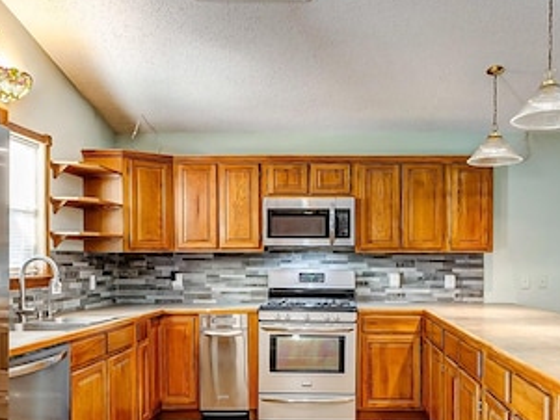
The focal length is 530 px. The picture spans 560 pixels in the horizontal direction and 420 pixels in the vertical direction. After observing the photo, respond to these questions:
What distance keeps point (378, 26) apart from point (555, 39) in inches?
45.1

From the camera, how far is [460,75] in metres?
3.86

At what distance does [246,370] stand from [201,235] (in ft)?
3.99

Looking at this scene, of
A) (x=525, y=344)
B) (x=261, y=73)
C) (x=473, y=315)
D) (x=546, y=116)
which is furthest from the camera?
(x=261, y=73)

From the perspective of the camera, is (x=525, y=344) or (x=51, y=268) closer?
(x=525, y=344)

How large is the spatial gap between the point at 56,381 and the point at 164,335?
61.9 inches

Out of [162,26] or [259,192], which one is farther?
[259,192]

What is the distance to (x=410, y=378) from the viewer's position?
13.0 feet

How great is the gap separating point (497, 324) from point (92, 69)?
3.31m

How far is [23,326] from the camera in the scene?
3026 millimetres

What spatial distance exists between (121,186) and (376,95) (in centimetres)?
214

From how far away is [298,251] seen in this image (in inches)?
187

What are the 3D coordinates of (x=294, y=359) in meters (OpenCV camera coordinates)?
(0.12, 1.18, 4.03)

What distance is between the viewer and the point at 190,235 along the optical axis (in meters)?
4.58

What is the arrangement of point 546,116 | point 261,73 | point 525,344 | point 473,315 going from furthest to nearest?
point 261,73 > point 473,315 > point 546,116 > point 525,344

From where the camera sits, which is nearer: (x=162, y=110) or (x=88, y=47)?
(x=88, y=47)

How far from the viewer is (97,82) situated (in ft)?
14.1

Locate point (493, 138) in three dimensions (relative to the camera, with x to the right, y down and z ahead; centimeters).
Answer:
(128, -42, 313)

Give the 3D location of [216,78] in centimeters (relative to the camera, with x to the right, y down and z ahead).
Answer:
(-45, -95, 409)

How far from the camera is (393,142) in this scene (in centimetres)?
483

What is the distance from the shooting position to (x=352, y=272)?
465cm

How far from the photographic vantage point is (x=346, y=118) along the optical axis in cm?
460

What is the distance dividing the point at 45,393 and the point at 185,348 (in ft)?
5.58
